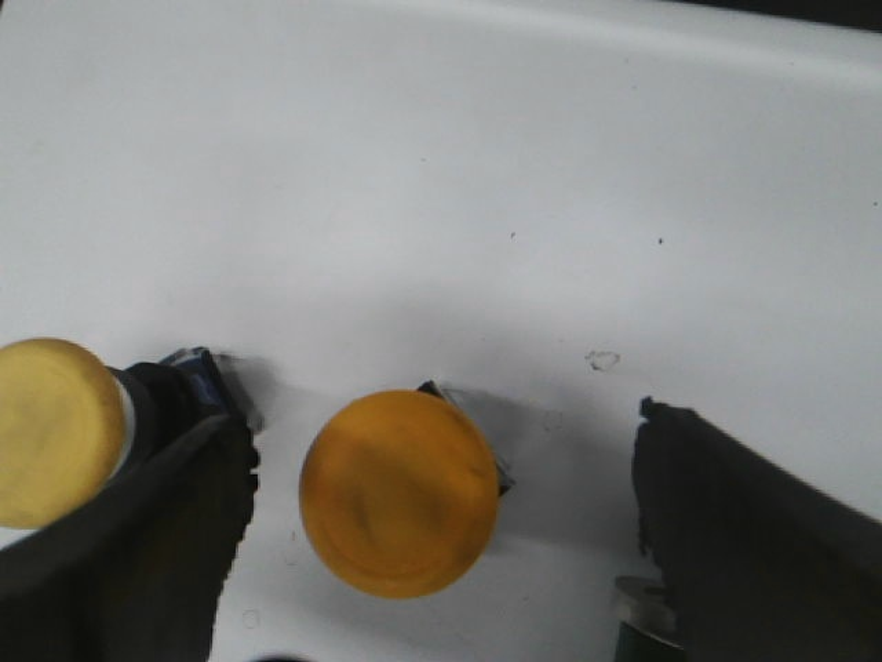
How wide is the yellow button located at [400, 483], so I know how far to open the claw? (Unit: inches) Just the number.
1.4

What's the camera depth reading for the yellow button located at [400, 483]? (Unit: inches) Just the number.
4.7

